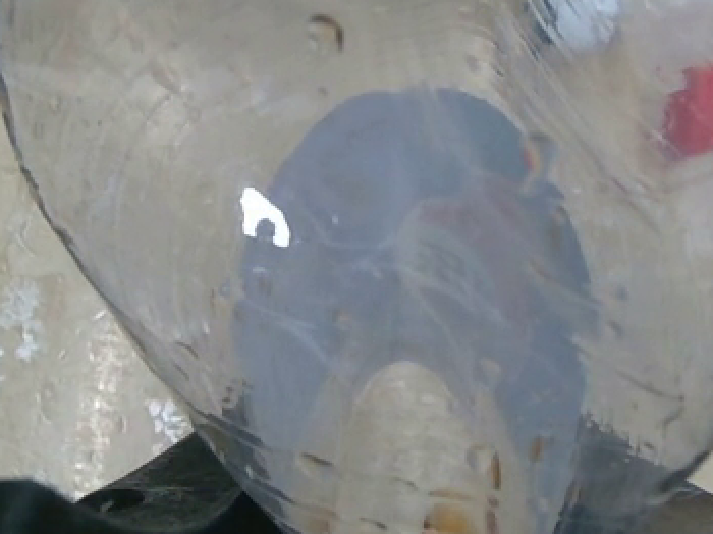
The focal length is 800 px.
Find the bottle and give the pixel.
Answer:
[402, 121]

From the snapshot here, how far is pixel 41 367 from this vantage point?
0.964 ft

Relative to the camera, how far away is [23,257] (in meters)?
0.299

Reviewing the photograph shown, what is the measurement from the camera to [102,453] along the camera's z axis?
11.44 inches

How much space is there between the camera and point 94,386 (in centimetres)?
29.4

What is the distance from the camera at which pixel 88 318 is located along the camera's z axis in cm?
29.7

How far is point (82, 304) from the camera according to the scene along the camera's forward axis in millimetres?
298

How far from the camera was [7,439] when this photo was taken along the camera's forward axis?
289 millimetres

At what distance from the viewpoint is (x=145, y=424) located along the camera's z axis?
29.3 centimetres
